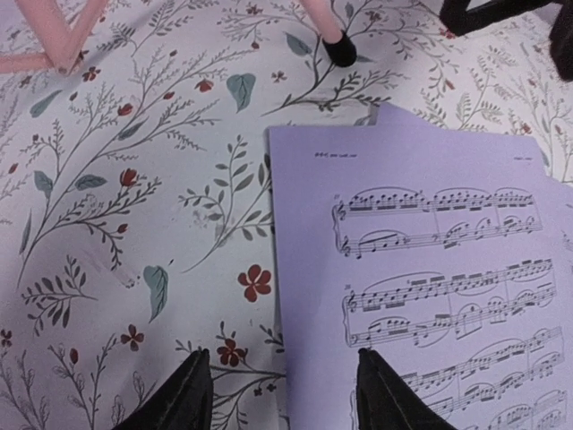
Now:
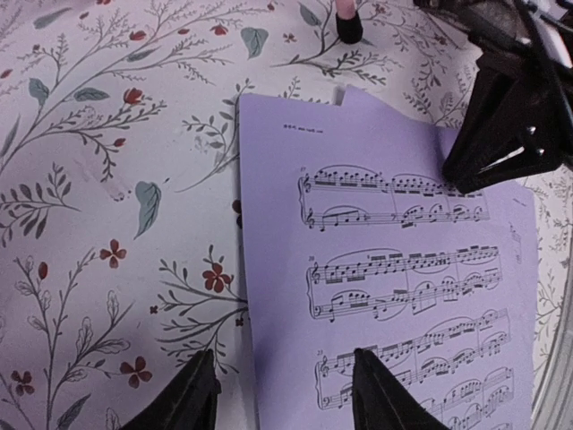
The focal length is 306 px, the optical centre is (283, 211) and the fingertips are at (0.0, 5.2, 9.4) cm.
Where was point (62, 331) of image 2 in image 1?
[98, 408]
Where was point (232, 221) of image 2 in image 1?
[240, 295]
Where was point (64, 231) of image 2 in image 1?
[87, 319]
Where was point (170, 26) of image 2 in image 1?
[155, 92]
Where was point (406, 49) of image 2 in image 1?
[410, 56]
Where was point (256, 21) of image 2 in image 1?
[241, 66]
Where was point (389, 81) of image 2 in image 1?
[395, 100]
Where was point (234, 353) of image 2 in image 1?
[257, 421]
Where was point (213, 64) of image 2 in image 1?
[202, 127]
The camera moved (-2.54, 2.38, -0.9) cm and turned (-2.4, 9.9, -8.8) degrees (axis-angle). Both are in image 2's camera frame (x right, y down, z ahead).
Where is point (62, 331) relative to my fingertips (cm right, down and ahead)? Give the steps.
In image 1: (98, 408)
Lens distortion: too large to triangulate
Depth by eye ~ 10.7 cm
Right of the camera ~ -10.1 cm
Down from the camera ~ 5.5 cm
From the fingertips = (right, down, depth) - fingertips = (-10.1, 5.5, 10.7) - (0.0, 5.2, 9.4) = (-10.1, 0.3, 1.3) cm
If I closed now, would that point be between the fingertips? no
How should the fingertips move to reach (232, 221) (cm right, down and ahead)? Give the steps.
In image 1: (240, 295)
Lens distortion: small
Corrected for the turn = (240, 295) rotated by (2.4, -9.9, 8.8) degrees = (173, 273)
Disparity in x = 173 - 232 = -59 px
Pixels from centre = 173 - 283 = -110 px
Depth = (focal length * move right - pixels from centre * move ahead) / disparity = (306 * (-2.54) - (-110) * (-0.9)) / (-59) = (-777.24 - 99) / (-59) = -876.24 / (-59) = 14.9 cm
Right of the camera = (x - centre x) * depth / focal length = (232 - 283) * 14.9 / 306 = -2.5 cm
Down from the camera = (y - centre y) * depth / focal length = (221 - 211) * 14.9 / 306 = 0.5 cm
From the fingertips = (right, down, depth) - fingertips = (-2.5, 0.5, 14.9) - (0.0, 5.2, 9.4) = (-2.5, -4.7, 5.5) cm
If I closed now, would that point be between the fingertips? no
